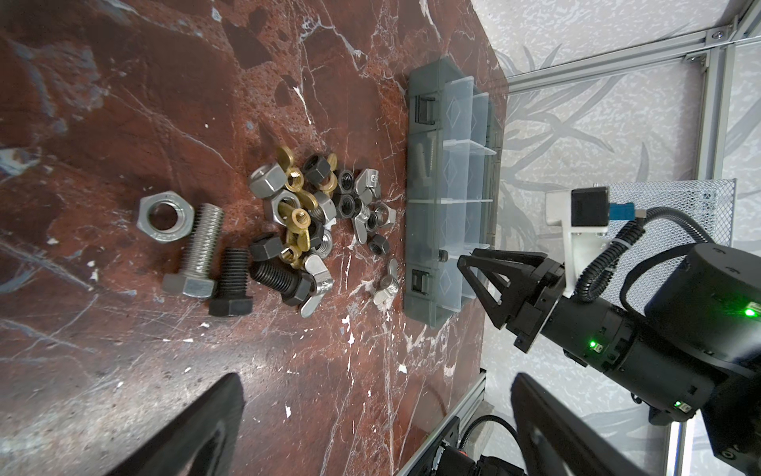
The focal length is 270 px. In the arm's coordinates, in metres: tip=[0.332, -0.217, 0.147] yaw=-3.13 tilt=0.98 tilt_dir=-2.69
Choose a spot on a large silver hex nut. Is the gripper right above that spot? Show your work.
Large silver hex nut: pixel (170, 199)
Spot straight below the gripper: (232, 315)
Error right in the picture ≈ -0.023 m
Error up in the picture ≈ 0.064 m
Picture right, in the arm's axes = (cos(yaw), sin(yaw)) = (cos(-3.13), sin(-3.13)) = (-1.000, -0.012)
Picture up, in the arm's axes = (-sin(yaw), cos(yaw)) = (0.012, -1.000)
Move = error right × picture right + error up × picture up = -0.023 × (-1.000, -0.012) + 0.064 × (0.012, -1.000) = (0.024, -0.064) m
Target = tip + move = (0.332, -0.217) + (0.024, -0.064) = (0.356, -0.281) m
Length of the move = √(0.024² + (-0.064)²) = 0.068 m
Lined up (within 0.02 m)? 0.068 ≥ 0.02, so no
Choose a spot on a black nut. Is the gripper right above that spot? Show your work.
Black nut: pixel (265, 246)
Spot straight below the gripper: (232, 315)
Error right in the picture ≈ 0.024 m
Error up in the picture ≈ 0.035 m
Picture right, in the arm's axes = (cos(yaw), sin(yaw)) = (cos(-3.13), sin(-3.13)) = (-1.000, -0.012)
Picture up, in the arm's axes = (-sin(yaw), cos(yaw)) = (0.012, -1.000)
Move = error right × picture right + error up × picture up = 0.024 × (-1.000, -0.012) + 0.035 × (0.012, -1.000) = (-0.024, -0.035) m
Target = tip + move = (0.332, -0.217) + (-0.024, -0.035) = (0.308, -0.252) m
Length of the move = √((-0.024)² + (-0.035)²) = 0.042 m
Lined up (within 0.02 m)? 0.042 ≥ 0.02, so no
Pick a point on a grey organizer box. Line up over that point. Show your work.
Grey organizer box: pixel (456, 134)
Spot straight below the gripper: (232, 315)
Error right in the picture ≈ 0.282 m
Error up in the picture ≈ 0.148 m
Picture right, in the arm's axes = (cos(yaw), sin(yaw)) = (cos(-3.13), sin(-3.13)) = (-1.000, -0.012)
Picture up, in the arm's axes = (-sin(yaw), cos(yaw)) = (0.012, -1.000)
Move = error right × picture right + error up × picture up = 0.282 × (-1.000, -0.012) + 0.148 × (0.012, -1.000) = (-0.280, -0.151) m
Target = tip + move = (0.332, -0.217) + (-0.280, -0.151) = (0.052, -0.368) m
Length of the move = √((-0.280)² + (-0.151)²) = 0.318 m
Already lined up (within 0.02 m)? 0.318 ≥ 0.02, so no
